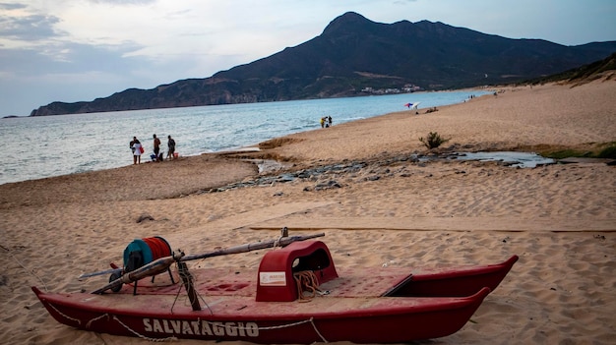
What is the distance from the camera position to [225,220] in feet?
36.7

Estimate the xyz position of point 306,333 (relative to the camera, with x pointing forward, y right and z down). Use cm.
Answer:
(443, -1, 150)

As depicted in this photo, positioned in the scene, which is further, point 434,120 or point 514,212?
point 434,120

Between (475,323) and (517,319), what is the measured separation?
0.42m

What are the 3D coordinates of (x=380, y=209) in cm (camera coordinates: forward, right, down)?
(1048, 159, 82)

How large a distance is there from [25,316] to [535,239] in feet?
24.6

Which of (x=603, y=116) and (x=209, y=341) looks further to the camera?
(x=603, y=116)

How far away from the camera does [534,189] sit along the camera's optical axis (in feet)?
35.6

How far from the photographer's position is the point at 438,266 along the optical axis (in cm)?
573

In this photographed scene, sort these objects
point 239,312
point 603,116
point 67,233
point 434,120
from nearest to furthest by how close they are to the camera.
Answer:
point 239,312 → point 67,233 → point 603,116 → point 434,120

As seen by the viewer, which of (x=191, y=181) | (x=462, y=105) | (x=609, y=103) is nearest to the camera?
(x=191, y=181)

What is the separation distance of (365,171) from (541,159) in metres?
5.60

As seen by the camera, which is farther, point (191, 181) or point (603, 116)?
point (603, 116)

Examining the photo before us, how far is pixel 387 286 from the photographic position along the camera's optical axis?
4.81 meters

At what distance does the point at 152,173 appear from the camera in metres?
23.5

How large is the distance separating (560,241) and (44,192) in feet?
63.3

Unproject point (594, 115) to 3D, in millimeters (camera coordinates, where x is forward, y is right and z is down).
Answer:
(24797, 14953, -2975)

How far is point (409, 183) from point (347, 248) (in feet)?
19.1

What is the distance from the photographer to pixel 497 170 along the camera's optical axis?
13.8 metres

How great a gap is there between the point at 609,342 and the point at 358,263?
344cm

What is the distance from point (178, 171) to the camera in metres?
23.5

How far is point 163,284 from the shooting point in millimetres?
6129

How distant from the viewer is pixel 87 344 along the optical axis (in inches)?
213
